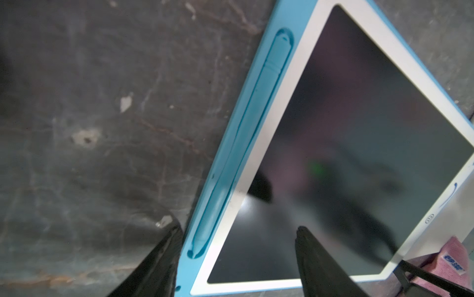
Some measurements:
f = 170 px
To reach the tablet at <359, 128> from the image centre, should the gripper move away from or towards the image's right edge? Towards.
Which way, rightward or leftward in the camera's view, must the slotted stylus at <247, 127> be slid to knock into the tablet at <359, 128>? Rightward.
